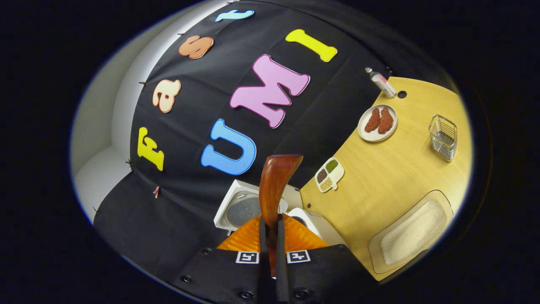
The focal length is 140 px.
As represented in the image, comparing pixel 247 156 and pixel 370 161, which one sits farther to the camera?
pixel 247 156

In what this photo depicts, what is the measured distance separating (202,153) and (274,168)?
2.455 ft

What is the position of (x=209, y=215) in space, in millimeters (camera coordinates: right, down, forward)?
(-438, 489, 792)

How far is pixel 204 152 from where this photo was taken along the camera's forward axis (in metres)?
0.731

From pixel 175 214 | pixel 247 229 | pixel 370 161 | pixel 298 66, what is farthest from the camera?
pixel 175 214

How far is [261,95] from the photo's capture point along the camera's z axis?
613 millimetres

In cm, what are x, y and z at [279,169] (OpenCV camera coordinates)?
(0.7, 1.3, 10.6)

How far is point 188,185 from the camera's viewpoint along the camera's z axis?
0.745m

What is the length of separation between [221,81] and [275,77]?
0.282m

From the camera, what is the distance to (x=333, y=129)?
0.678m

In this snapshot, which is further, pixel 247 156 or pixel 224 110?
pixel 247 156

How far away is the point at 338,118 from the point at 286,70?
397 mm

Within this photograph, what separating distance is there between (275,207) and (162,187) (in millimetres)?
1000

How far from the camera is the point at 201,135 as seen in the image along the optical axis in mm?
695

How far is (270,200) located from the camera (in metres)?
0.109

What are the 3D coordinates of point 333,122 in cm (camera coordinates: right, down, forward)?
(33.8, -19.7, 66.0)

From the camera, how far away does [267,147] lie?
739 mm

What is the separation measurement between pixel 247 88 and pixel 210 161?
513 millimetres

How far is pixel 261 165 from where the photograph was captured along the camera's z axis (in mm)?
782

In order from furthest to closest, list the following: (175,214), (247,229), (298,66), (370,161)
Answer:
(175,214) > (298,66) > (370,161) > (247,229)

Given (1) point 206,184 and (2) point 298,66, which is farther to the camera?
(1) point 206,184

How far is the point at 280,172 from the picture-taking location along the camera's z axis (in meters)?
0.106

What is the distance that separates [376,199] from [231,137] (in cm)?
73.5
